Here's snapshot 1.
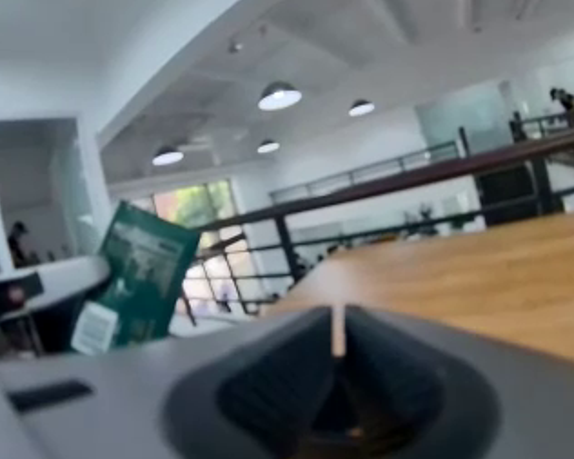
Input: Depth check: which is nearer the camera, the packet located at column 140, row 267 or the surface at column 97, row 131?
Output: The packet located at column 140, row 267 is closer to the camera.
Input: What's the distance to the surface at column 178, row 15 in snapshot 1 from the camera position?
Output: The surface at column 178, row 15 in snapshot 1 sits about 1.48 meters away.
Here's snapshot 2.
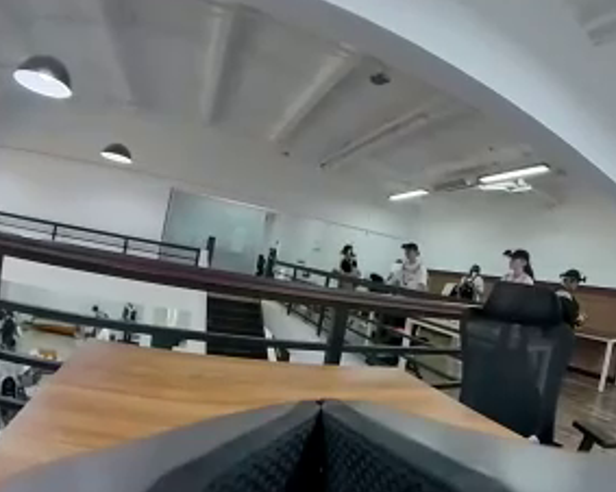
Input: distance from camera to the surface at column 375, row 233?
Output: About 6.77 meters from the camera.
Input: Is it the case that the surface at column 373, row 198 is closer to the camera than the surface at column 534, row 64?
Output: no
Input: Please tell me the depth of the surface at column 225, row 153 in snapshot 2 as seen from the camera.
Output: Estimated at 6.21 meters.
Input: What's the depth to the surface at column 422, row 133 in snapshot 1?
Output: 5.60 meters or so.
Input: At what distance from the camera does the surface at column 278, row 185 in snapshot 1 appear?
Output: Close to 7.90 meters.
